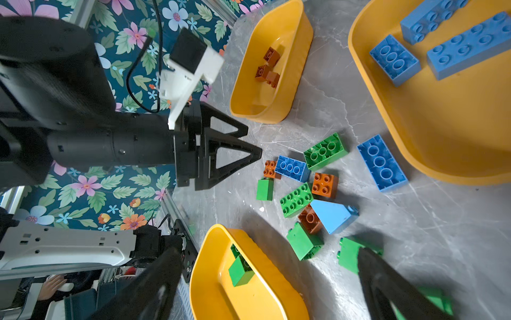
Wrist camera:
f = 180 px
Question: In the camera image, does the stray green brick at pixel x=329, y=150 fail to be on the gripper's left?
Answer: Yes

Question: If this image were spun half a turn, would the gripper appear right of the oblong green lego at pixel x=295, y=201?
Answer: Yes

